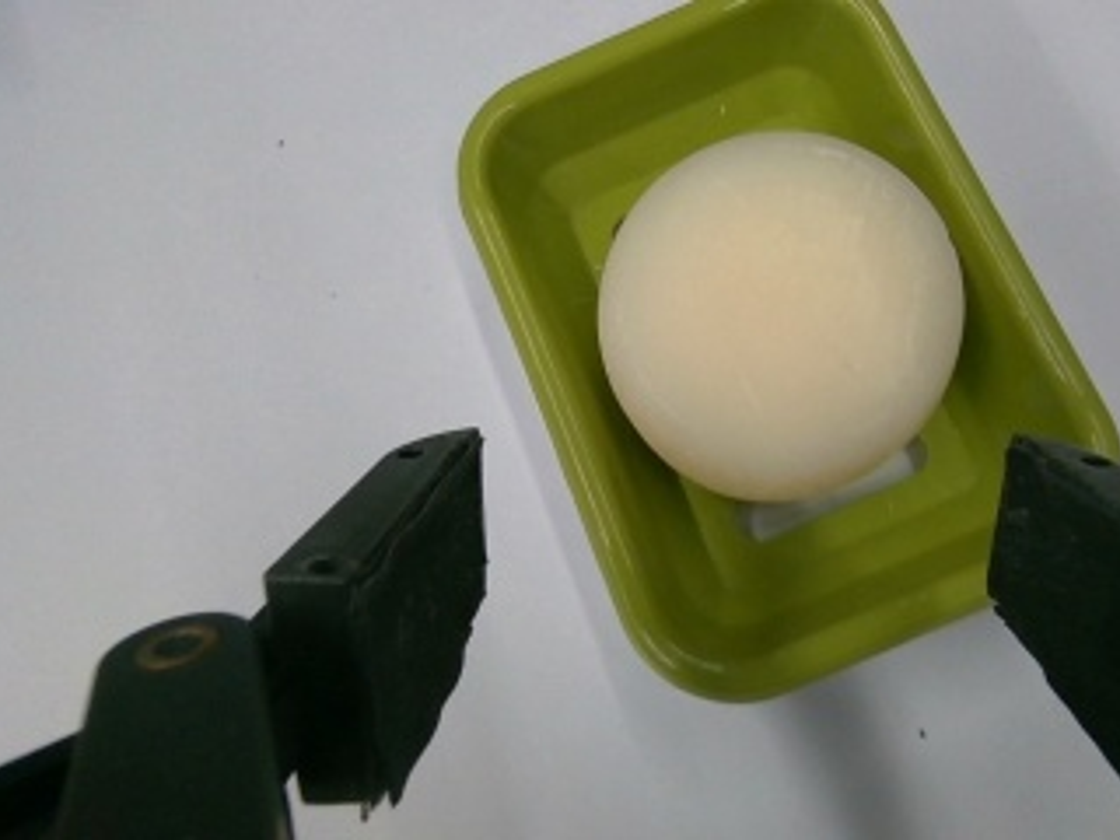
(1) If I'm looking through this camera, how far away is the cream ball? Use a full sentence.
Solution: Relative to the camera, the cream ball sits at a depth of 128 millimetres.
(2) check: width of the cream ball < 100 millimetres? (Y/N)
Solution: Y
(3) distance the green soap dish at (750, 610) and the cream ball at (782, 292)
Use a full sentence.
Solution: A string stretched from the green soap dish at (750, 610) to the cream ball at (782, 292) would measure 62 millimetres.
